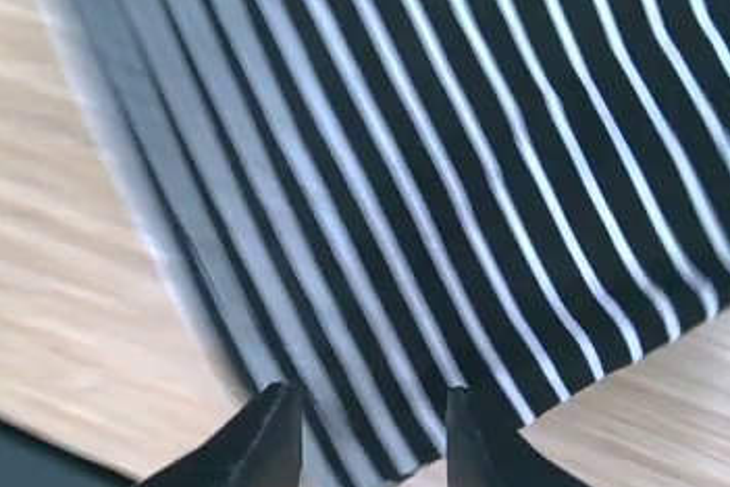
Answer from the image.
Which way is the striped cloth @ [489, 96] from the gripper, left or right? Right
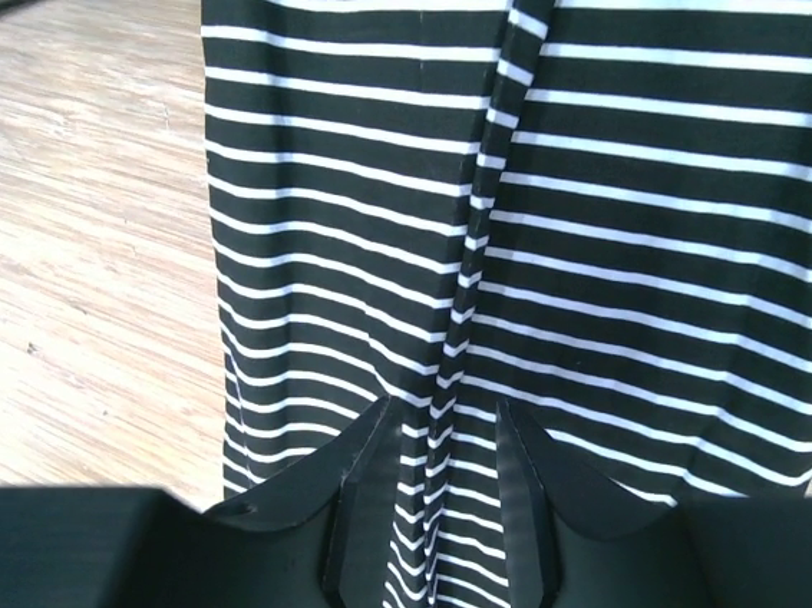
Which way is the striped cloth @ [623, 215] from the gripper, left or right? Right
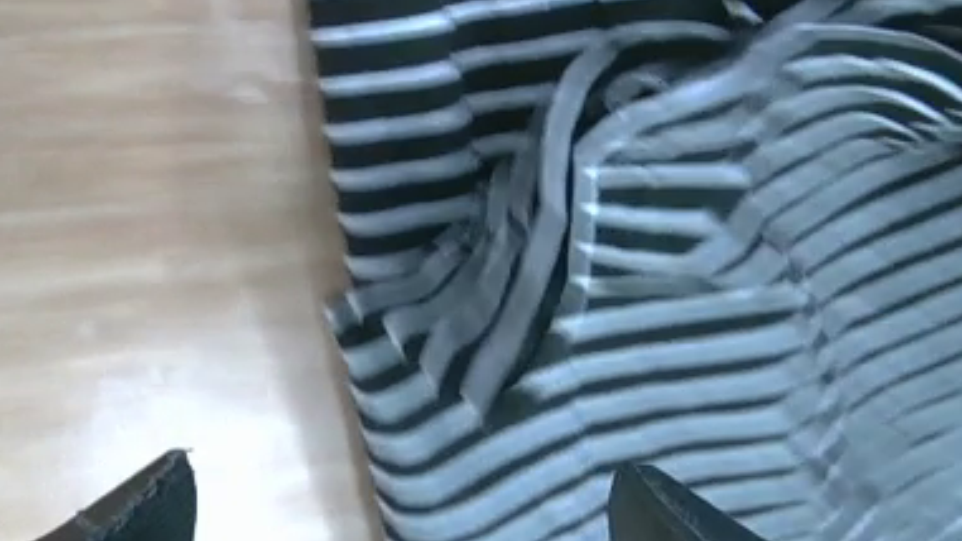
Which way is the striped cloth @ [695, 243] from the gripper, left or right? Right
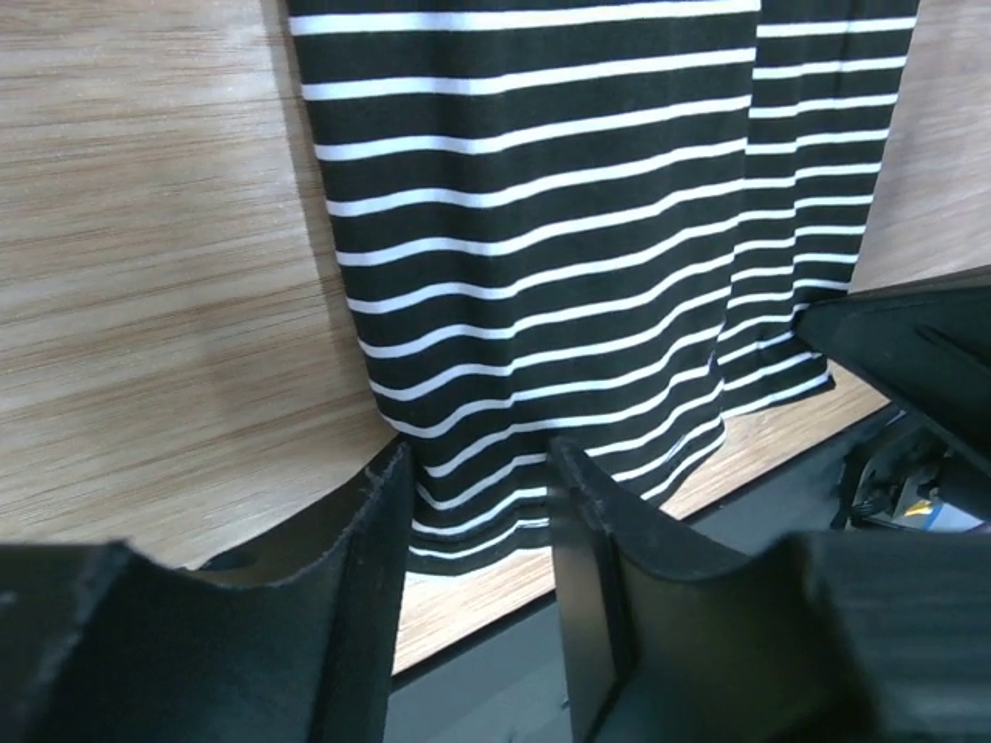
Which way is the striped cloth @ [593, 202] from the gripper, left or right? Right
